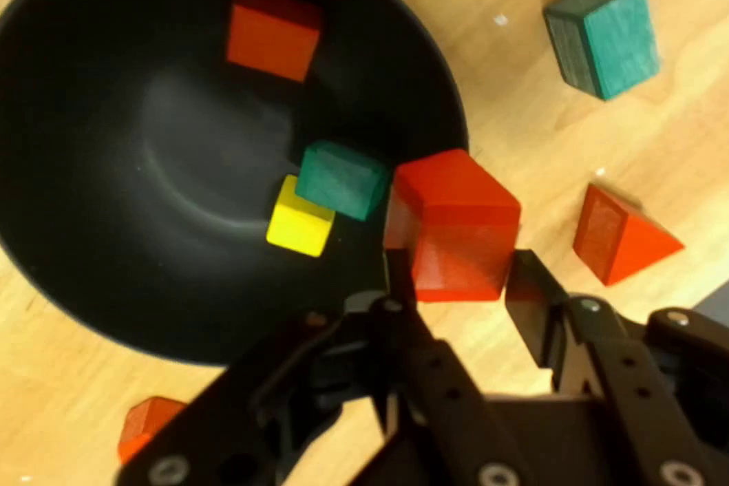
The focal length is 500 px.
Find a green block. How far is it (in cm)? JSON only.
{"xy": [342, 178], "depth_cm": 22.6}
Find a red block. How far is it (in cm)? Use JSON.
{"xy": [275, 20], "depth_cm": 18.7}
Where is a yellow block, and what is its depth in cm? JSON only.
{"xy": [299, 228], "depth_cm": 24.3}
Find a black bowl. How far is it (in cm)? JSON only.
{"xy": [137, 139], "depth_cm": 22.7}
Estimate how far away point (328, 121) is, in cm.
23.9
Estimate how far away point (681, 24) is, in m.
0.249
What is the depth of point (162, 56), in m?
0.211
